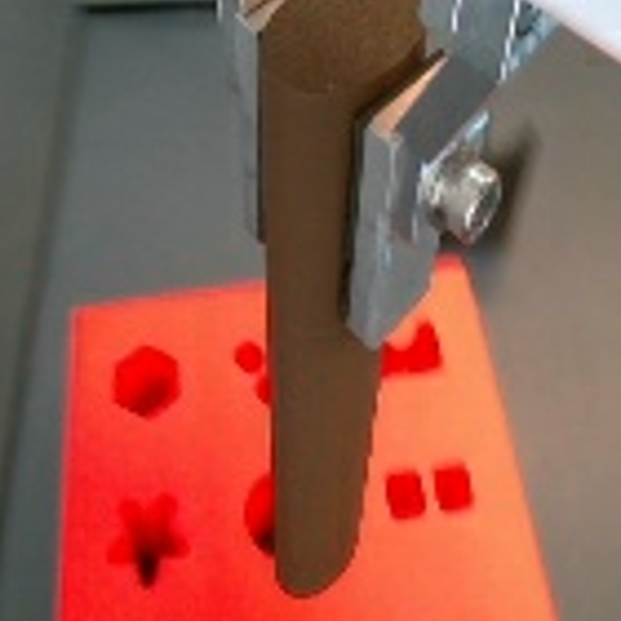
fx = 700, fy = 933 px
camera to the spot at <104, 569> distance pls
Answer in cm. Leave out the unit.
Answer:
32.1
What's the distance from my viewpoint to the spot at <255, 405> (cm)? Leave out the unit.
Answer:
36.8
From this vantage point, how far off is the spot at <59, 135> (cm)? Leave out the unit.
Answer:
53.7
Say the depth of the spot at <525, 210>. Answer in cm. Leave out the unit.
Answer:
51.3
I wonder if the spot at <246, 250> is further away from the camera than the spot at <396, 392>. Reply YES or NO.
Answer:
YES
